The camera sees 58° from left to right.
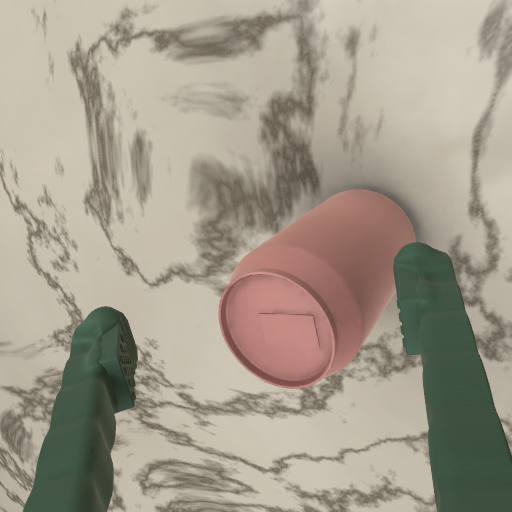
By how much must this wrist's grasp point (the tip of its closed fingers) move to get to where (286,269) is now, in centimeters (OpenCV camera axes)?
(0.9, -1.3, 0.1)

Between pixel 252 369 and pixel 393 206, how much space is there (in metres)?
0.115

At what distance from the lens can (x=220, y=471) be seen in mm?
433

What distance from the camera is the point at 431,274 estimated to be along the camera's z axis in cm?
14.5

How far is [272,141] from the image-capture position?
286 millimetres

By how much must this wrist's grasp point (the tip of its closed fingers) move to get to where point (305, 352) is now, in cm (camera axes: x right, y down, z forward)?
(1.7, 1.9, 0.8)

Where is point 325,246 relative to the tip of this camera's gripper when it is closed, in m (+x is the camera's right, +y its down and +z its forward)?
(0.026, -0.022, 0.013)

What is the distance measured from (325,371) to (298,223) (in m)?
0.069

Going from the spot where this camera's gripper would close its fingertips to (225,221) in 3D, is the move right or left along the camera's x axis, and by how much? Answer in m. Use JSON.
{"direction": "left", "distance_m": 0.023}

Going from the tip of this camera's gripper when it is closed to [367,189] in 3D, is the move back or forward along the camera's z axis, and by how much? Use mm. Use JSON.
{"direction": "forward", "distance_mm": 94}

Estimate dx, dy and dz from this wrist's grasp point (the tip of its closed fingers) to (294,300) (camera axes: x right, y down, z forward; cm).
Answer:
(1.2, -0.1, 0.2)

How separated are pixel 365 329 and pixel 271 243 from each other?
0.050 metres

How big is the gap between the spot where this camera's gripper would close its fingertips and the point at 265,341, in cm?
2.2

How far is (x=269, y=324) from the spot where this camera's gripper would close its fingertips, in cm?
1.4

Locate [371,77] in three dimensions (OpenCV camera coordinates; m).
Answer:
(0.061, -0.094, 0.244)

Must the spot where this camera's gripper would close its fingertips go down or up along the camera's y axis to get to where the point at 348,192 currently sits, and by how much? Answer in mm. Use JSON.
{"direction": "up", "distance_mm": 53}

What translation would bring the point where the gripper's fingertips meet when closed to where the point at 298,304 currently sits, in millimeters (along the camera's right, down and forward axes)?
(14, 0, 2)

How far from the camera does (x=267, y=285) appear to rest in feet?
0.585

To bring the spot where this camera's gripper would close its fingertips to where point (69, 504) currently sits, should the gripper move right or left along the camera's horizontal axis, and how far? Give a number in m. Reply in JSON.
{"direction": "left", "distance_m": 0.035}

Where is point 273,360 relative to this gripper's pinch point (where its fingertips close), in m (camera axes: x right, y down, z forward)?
(0.005, 0.025, 0.018)
